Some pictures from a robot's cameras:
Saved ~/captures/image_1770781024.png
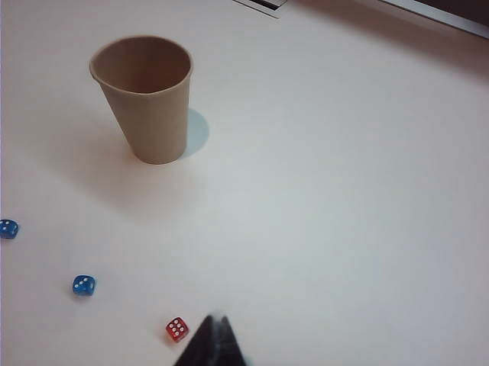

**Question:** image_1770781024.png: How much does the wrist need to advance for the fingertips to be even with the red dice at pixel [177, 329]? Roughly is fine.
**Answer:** 86 millimetres.

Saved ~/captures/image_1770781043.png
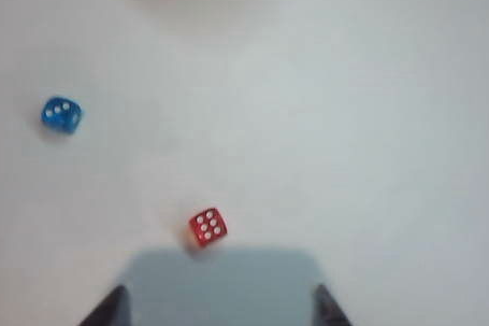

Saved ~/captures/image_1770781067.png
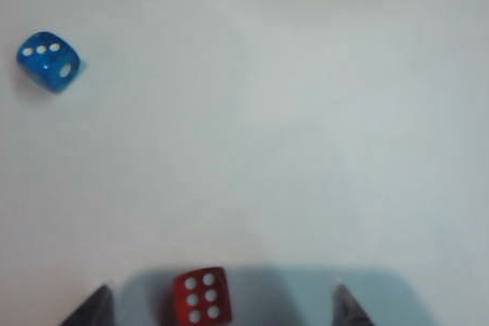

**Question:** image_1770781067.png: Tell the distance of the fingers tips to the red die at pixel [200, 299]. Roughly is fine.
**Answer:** 14 millimetres.

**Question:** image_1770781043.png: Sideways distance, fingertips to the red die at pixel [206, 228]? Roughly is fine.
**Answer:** Left: 16 millimetres.

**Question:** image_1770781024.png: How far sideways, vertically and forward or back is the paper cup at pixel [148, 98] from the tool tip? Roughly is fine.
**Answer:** Left: 69 millimetres, up: 1 millimetre and forward: 185 millimetres.

